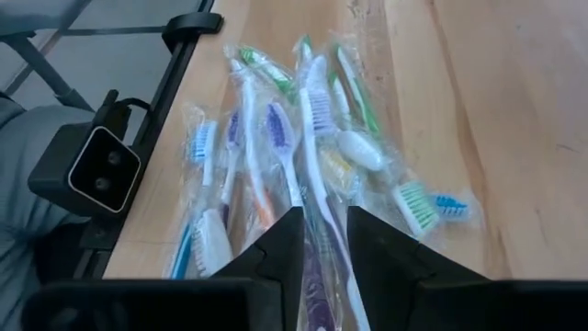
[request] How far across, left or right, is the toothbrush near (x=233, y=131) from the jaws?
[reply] left by 5cm
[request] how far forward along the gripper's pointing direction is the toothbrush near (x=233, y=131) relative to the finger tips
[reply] approximately 8cm
